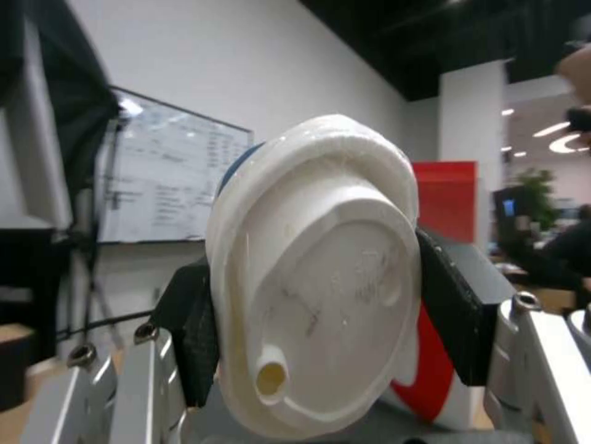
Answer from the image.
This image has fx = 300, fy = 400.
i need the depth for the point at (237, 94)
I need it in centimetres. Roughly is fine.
Around 260 centimetres.
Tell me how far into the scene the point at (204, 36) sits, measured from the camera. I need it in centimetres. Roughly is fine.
Its depth is about 237 centimetres.
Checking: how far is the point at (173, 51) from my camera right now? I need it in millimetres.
2220 millimetres, roughly.
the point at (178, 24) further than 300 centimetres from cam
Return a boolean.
False
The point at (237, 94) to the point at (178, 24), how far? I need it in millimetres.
Approximately 590 millimetres.
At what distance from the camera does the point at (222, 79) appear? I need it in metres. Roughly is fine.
Estimated at 2.51 metres.
